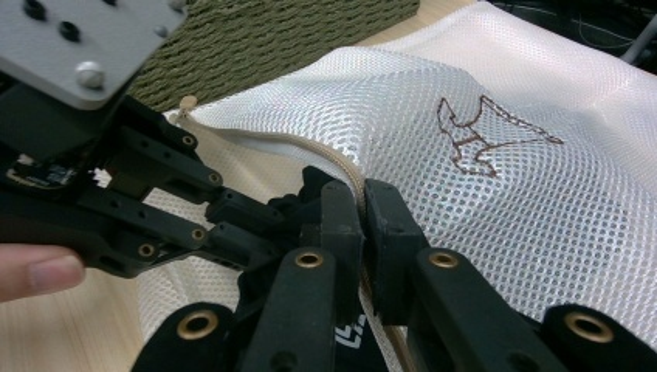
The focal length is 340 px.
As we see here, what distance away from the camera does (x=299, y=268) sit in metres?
0.071

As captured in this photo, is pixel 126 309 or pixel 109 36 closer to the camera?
pixel 109 36

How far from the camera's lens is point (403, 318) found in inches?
3.24

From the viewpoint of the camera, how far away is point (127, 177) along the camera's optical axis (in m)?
0.152

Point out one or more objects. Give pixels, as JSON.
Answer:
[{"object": "brown stitched emblem", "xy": [488, 140]}]

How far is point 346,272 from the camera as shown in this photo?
0.081 meters

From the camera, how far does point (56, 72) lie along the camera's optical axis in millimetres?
78

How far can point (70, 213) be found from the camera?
0.379 feet

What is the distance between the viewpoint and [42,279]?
111 millimetres

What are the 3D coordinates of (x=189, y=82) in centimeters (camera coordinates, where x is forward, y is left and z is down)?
(28.1, 11.6, -8.6)

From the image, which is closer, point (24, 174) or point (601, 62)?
point (24, 174)

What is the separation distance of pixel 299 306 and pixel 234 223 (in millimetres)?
121

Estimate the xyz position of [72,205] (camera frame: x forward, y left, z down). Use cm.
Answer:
(11.8, 9.0, 0.7)

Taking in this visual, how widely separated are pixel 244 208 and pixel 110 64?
9.5 centimetres

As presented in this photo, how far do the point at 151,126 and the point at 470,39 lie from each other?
34.2cm

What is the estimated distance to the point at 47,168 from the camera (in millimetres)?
112

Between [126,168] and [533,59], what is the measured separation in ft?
1.233
